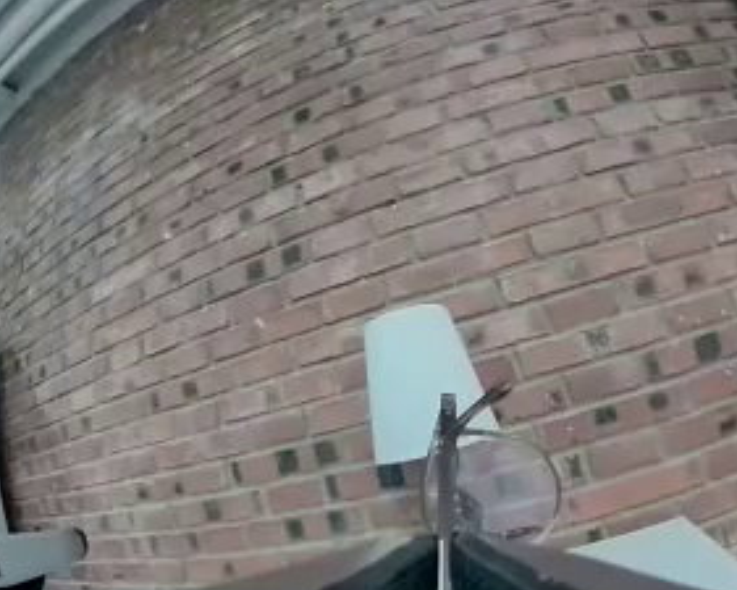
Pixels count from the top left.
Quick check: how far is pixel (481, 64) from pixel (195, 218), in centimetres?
It's about 63.6 cm.
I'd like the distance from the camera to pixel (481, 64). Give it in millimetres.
About 678 mm from the camera.
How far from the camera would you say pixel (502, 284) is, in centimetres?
Looks like 57.9 cm.
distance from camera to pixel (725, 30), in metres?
Close to 0.529 m.
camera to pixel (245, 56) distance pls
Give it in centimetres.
Pixel (245, 56) sits about 89.3 cm away.
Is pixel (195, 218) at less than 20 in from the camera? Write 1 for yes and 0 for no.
0
